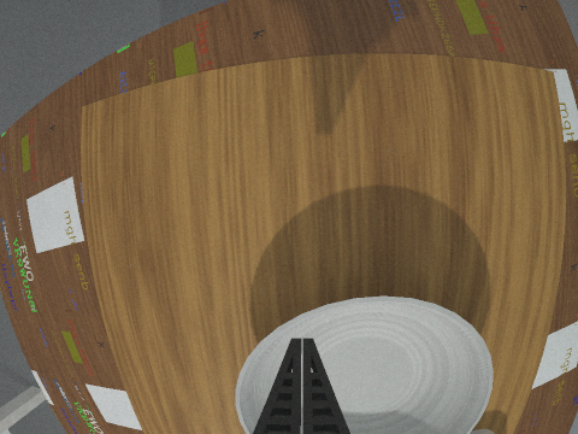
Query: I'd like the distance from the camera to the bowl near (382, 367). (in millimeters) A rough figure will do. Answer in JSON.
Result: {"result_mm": 197}
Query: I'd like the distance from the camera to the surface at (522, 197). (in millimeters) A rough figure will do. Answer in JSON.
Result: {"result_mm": 170}
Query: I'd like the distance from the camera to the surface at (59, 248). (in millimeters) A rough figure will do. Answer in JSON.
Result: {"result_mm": 239}
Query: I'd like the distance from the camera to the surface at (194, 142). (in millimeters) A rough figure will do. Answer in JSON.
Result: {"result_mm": 203}
